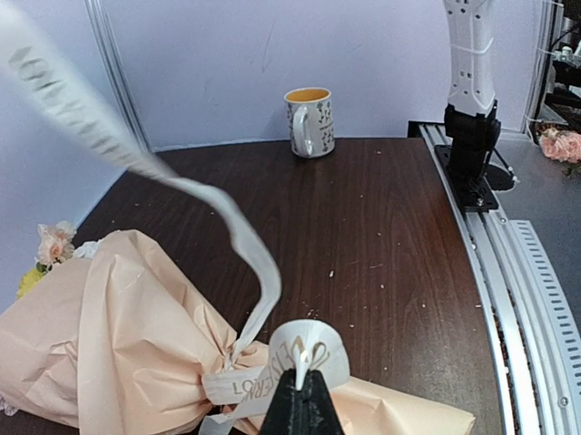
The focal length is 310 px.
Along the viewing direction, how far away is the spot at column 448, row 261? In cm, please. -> approximately 36.2 centimeters
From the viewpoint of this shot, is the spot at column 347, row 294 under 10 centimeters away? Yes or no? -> no
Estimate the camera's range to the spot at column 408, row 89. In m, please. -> approximately 0.603 meters
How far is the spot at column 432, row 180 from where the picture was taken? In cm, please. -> approximately 49.1 centimeters
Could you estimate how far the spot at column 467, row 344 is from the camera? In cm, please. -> approximately 27.6 centimeters
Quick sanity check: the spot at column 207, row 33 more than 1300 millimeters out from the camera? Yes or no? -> no
